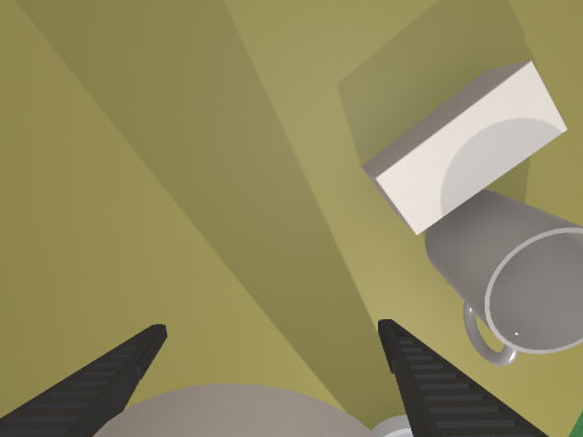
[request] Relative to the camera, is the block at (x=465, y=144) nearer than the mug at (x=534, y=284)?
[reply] yes
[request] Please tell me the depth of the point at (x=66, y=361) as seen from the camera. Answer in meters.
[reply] About 0.358 meters from the camera.
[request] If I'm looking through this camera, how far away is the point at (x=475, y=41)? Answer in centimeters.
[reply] The point at (x=475, y=41) sits about 27.0 centimeters away.
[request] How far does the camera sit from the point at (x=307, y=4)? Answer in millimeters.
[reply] 266 millimeters.
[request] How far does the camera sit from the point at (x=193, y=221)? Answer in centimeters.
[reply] Approximately 31.5 centimeters.
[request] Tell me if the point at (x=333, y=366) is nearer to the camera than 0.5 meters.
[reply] yes
